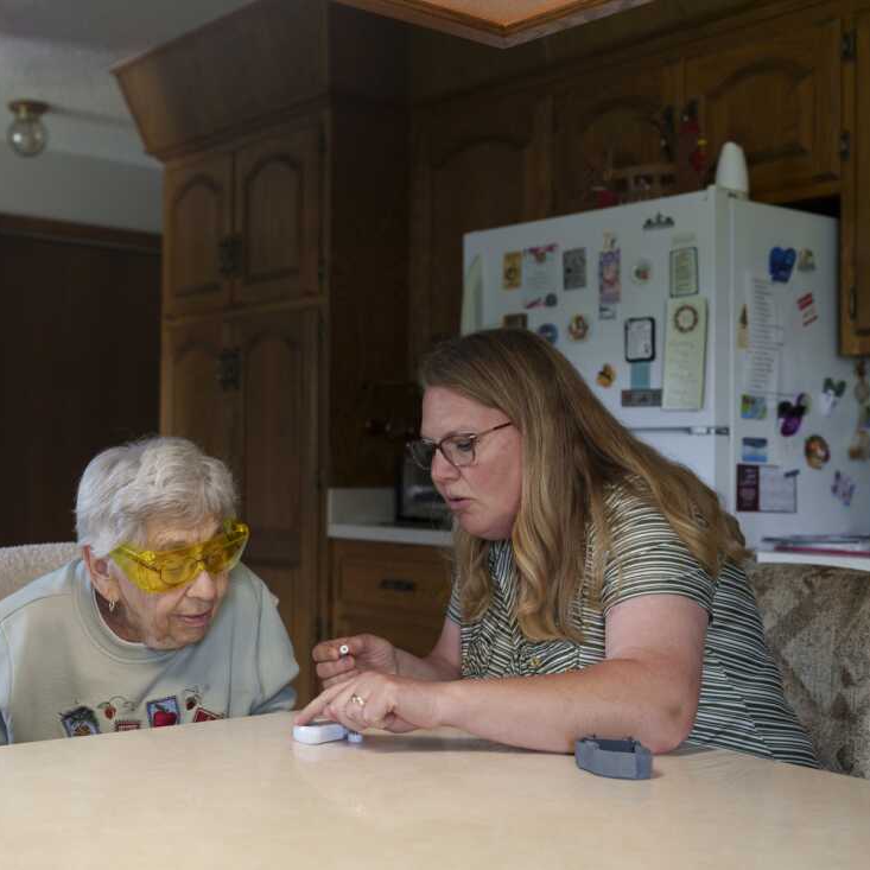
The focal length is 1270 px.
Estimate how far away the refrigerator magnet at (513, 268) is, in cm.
337.7
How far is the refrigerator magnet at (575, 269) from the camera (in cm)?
319.3
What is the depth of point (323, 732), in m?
1.318
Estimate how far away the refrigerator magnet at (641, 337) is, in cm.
301.8
